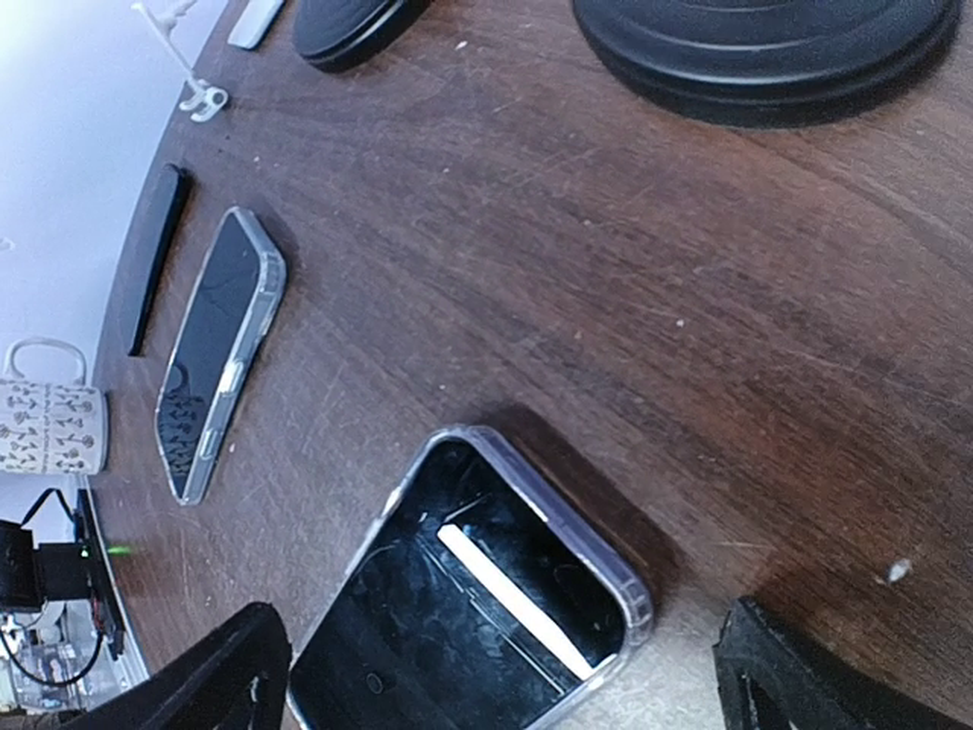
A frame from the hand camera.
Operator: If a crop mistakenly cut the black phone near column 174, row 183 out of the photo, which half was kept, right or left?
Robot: right
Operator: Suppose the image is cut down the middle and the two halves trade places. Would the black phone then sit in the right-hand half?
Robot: yes
